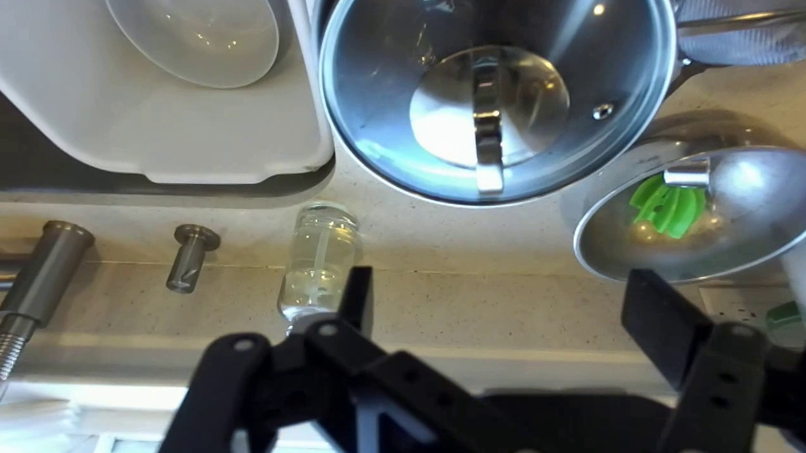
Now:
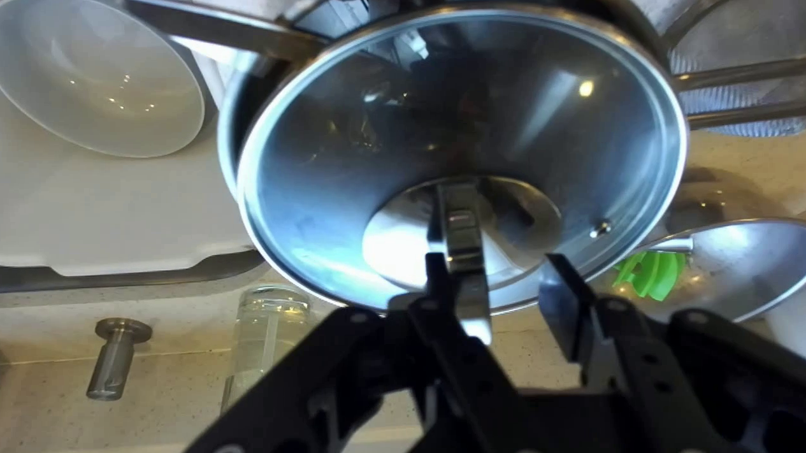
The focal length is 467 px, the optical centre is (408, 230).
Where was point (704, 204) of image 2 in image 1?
[723, 138]
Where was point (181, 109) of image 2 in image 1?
[258, 46]
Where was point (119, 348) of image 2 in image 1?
[193, 250]
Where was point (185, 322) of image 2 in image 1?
[248, 234]
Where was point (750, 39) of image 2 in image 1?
out of view
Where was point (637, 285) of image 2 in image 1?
[656, 223]
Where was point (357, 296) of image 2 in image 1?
[403, 172]
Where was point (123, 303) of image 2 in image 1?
[200, 210]
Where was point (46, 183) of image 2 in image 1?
[142, 104]
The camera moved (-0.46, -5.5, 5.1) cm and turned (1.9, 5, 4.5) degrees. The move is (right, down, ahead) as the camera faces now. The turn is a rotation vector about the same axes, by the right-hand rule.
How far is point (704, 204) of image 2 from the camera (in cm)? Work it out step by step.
Same point in image 1: (723, 138)
Lens distortion: small
Without the rotation = (723, 138) rotated by (-1.9, -5, -4.5) degrees = (658, 137)
Shift in y = 137 − 204 = -67 px
Pixels from centre = 137 − 230 = -93 px
Depth = (focal length × move down − pixels from centre × move ahead) ÷ shift = (467 × (-5.5) − (-93) × 5.1) ÷ (-67) = (-2568.5 − (-474.3)) ÷ (-67) = -2094.2 ÷ (-67) = 31.3 cm
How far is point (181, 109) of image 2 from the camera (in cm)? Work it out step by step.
Same point in image 1: (258, 46)
Lens distortion: small
Without the rotation = (258, 46) rotated by (-1.9, -5, -4.5) degrees = (200, 72)
Shift in y = 72 − 109 = -37 px
Pixels from centre = 72 − 230 = -158 px
Depth = (focal length × move down − pixels from centre × move ahead) ÷ shift = (467 × (-5.5) − (-158) × 5.1) ÷ (-37) = (-2568.5 − (-805.8)) ÷ (-37) = -1762.7 ÷ (-37) = 47.6 cm
